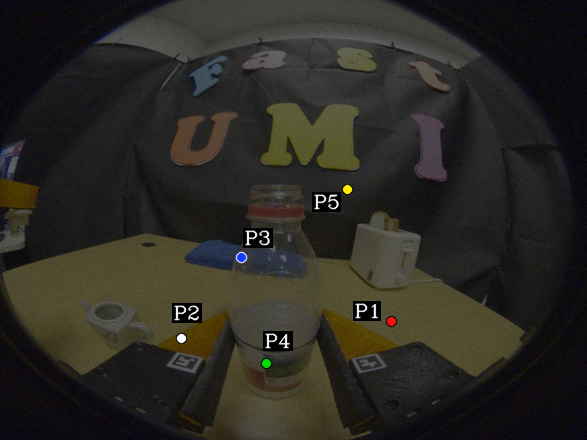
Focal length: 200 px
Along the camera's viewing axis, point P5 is 662 mm out.
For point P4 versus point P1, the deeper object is point P1.
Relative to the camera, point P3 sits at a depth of 106 mm.
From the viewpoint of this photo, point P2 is 79 mm away.
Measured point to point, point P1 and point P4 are 299 mm apart.
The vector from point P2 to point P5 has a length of 665 mm.
